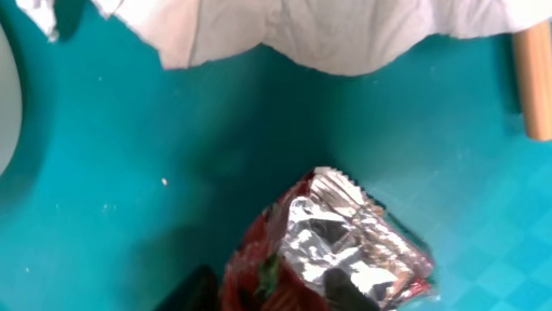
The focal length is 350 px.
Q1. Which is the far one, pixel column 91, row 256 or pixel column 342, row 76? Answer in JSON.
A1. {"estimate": "pixel column 91, row 256"}

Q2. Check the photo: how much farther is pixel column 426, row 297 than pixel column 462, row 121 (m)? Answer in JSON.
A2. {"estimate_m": 0.024}

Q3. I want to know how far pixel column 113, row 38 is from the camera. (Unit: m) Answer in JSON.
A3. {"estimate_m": 0.104}

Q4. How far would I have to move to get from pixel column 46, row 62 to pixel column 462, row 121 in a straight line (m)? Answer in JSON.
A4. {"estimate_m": 0.128}

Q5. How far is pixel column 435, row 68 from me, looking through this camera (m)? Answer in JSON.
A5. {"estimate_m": 0.097}

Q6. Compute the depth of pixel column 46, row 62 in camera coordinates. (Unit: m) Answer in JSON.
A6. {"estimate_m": 0.109}

